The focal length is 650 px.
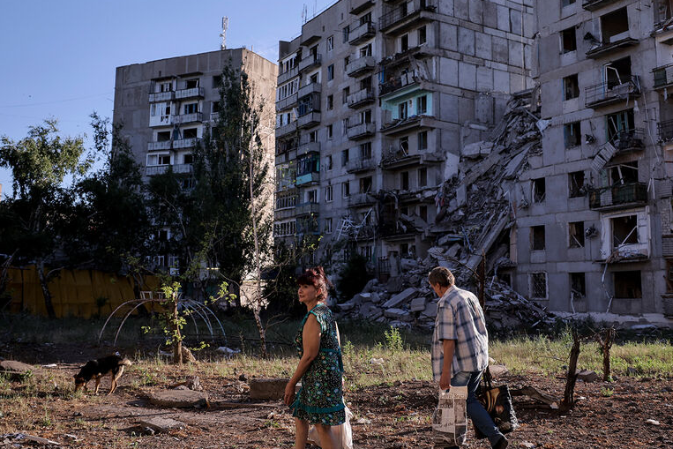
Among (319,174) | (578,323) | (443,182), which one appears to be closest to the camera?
(578,323)

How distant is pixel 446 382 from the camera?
616cm

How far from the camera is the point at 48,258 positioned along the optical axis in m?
38.2

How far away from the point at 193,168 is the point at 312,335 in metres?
31.7

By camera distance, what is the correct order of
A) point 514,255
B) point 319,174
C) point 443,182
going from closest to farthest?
point 514,255, point 443,182, point 319,174

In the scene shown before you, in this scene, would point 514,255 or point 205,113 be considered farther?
point 205,113

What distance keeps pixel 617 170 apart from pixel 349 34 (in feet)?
86.0

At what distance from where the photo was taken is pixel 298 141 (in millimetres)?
56703

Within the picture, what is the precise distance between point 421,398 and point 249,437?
342 centimetres

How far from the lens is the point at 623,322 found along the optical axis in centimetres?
2913

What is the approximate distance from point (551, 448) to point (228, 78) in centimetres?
3125

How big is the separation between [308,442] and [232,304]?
1155 inches

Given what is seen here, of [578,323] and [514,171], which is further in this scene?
[514,171]

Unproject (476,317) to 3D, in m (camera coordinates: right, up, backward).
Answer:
(1.38, -0.91, -6.36)

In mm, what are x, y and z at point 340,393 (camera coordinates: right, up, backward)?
(37, -1458, -5704)

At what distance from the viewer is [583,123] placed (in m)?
32.2

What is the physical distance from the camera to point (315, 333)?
5.66 meters

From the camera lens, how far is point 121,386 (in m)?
13.0

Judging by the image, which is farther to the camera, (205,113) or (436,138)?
(205,113)

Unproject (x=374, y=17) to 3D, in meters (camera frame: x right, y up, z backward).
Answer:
(2.83, 15.49, -47.78)

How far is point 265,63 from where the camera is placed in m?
65.0

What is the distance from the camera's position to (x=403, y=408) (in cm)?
1006

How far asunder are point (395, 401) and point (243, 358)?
7.66m
